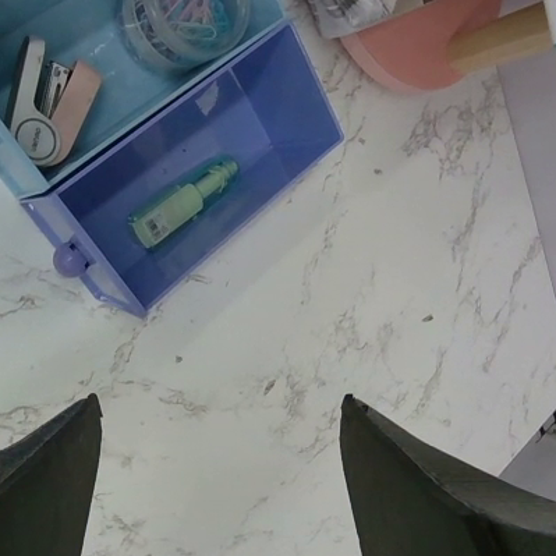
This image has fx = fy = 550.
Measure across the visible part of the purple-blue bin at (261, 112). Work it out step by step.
True span ≈ 18.1 cm
Edges: (62, 272), (324, 95)
Apparent span = √((324 − 62)² + (272 − 95)²) = 316 px
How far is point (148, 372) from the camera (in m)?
0.366
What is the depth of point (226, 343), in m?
0.392
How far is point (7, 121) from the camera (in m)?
0.278
